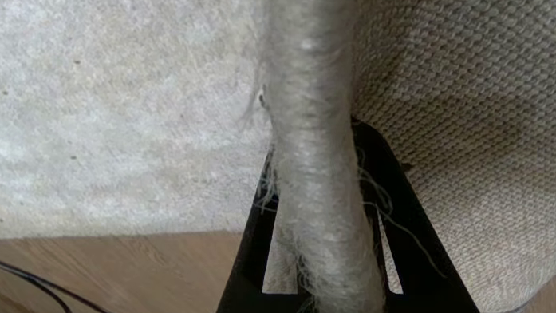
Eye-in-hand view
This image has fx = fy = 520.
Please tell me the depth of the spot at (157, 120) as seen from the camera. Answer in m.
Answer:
0.436 meters or so.
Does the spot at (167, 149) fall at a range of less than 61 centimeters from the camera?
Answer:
yes
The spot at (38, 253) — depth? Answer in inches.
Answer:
About 29.1 inches from the camera.
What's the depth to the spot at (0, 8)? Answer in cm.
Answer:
It's roughly 38.2 centimeters from the lens.
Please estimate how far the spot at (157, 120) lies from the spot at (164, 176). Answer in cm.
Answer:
Close to 7.8 centimeters.
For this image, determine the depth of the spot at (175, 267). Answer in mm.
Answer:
It's 658 millimeters away.
